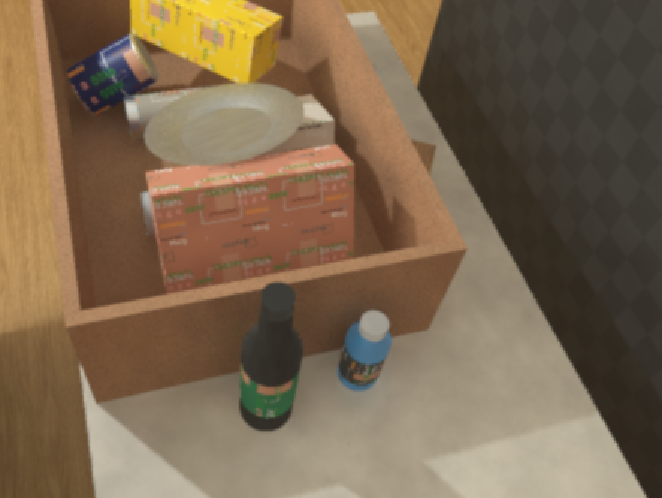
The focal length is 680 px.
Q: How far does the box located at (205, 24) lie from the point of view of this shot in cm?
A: ~88.8 cm
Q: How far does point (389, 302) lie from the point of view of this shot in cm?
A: ~74.9 cm
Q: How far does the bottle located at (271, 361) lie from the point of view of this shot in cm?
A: ~61.4 cm
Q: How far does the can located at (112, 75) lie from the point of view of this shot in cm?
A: ~92.3 cm
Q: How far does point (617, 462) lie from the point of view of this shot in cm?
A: ~76.7 cm
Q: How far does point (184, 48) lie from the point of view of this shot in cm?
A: ~92.7 cm
